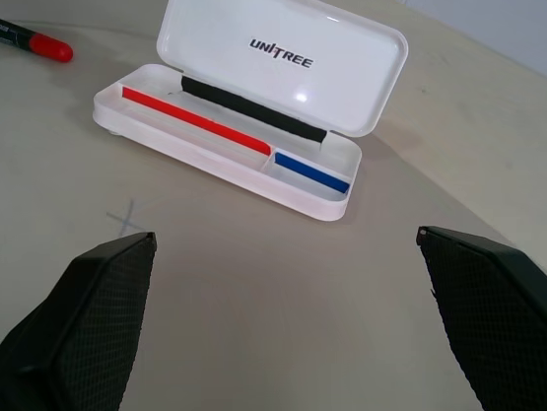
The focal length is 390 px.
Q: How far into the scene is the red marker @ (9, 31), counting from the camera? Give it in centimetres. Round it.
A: 32
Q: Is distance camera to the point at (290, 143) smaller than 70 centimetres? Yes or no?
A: Yes.
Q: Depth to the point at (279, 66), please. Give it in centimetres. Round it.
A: 30
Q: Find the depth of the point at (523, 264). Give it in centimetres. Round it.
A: 7
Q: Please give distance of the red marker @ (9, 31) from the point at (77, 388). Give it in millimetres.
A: 367
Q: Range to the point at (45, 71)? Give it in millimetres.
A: 314
